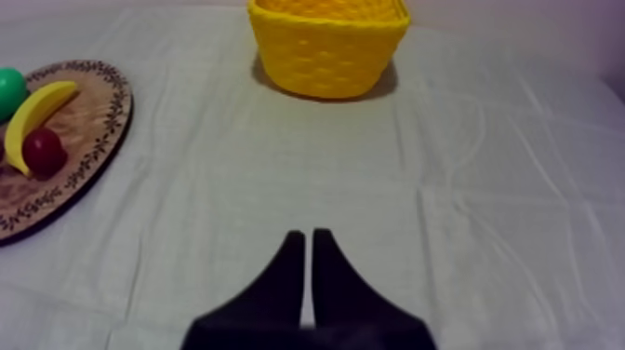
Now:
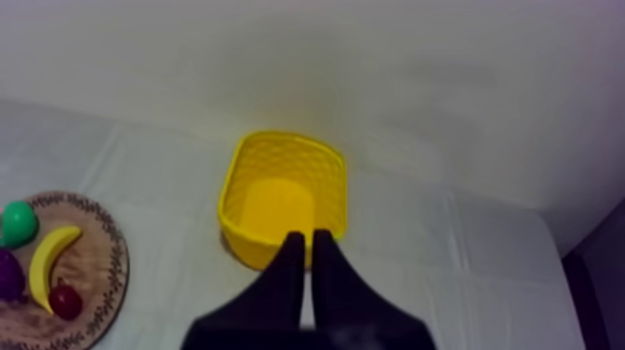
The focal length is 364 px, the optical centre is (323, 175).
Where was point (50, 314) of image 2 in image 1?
[26, 175]
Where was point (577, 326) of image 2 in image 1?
out of view
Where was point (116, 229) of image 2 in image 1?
[121, 77]
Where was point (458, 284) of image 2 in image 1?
[543, 123]
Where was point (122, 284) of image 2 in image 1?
[121, 124]
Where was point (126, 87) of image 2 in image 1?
out of view
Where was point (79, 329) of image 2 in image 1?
[57, 185]
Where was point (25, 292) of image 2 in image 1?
[3, 162]
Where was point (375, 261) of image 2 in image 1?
[444, 92]
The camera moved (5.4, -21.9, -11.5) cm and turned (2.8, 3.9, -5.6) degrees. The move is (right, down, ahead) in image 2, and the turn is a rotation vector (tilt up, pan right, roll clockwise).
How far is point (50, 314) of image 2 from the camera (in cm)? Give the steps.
Same point in image 1: (26, 175)
Lens distortion: too large to triangulate
Depth by eye ≈ 39.1 cm
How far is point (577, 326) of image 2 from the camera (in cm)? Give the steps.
Same point in image 1: out of view, so can't triangulate
Depth by eye ≈ 57.5 cm
